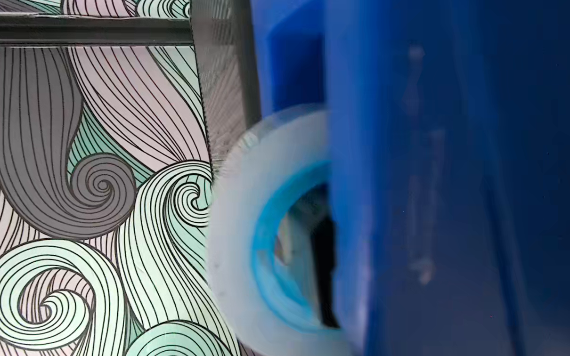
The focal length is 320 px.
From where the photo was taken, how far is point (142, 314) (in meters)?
0.583

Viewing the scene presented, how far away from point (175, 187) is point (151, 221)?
0.228 feet

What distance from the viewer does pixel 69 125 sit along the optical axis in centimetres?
53.8

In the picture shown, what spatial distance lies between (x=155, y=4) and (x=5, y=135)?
294mm

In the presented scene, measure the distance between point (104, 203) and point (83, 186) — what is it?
0.040 m

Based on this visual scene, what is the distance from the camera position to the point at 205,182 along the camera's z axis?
60.5 centimetres

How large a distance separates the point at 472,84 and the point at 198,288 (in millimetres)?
629

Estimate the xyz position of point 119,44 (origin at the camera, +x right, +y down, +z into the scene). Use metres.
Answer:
(-0.268, -0.204, 0.546)

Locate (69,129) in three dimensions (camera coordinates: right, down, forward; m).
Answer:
(-0.343, -0.072, 0.538)

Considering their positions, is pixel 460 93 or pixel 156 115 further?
pixel 156 115

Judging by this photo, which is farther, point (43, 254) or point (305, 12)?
point (43, 254)

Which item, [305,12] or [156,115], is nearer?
[305,12]

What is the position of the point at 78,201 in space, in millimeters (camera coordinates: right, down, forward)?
(-335, 37, 547)

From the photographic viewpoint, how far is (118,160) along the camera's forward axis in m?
0.561

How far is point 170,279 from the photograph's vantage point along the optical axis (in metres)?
0.595

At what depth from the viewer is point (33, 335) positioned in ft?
1.764

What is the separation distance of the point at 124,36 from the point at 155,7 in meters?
0.074

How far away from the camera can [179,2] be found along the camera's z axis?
0.499 m

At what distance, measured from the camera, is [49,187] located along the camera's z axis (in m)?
0.534

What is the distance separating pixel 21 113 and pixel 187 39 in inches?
10.80

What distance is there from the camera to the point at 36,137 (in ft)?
1.725
